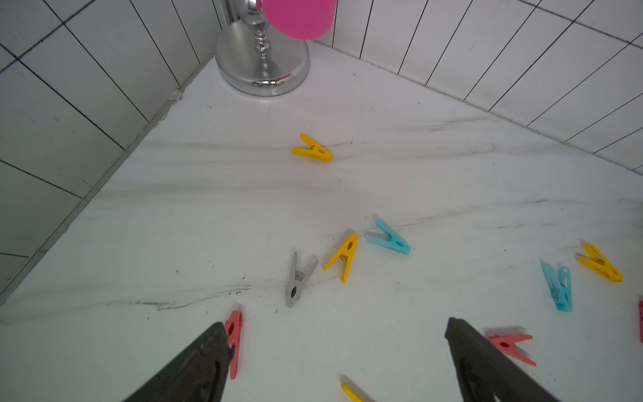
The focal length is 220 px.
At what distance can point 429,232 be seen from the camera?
0.306 meters

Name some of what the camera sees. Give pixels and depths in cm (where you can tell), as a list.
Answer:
- teal clothespin [390,242]: 28.5 cm
- yellow clothespin [344,254]: 27.2 cm
- red clothespin [234,339]
- chrome stand [262,66]: 35.3 cm
- grey clothespin [297,280]: 25.5 cm

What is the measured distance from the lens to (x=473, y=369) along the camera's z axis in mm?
76

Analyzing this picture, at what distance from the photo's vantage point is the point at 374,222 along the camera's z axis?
30.0 centimetres

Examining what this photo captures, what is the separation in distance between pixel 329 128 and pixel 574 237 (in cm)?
39.5

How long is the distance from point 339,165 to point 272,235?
0.131m

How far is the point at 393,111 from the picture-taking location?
0.378 metres

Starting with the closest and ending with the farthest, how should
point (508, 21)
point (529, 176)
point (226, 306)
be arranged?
point (226, 306) < point (508, 21) < point (529, 176)

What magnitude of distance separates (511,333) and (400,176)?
22.6 cm

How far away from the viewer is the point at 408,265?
11.23 inches

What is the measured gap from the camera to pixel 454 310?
0.896 ft

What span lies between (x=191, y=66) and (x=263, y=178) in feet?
0.857

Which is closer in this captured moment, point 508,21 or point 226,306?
point 226,306

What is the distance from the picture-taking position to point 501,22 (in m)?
0.321

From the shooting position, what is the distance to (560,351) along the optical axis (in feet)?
0.890

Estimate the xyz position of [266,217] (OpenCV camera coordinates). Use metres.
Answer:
(-0.081, 0.019, 0.284)

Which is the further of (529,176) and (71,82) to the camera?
(529,176)

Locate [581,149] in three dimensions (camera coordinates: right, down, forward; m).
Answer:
(0.465, -0.091, 0.417)
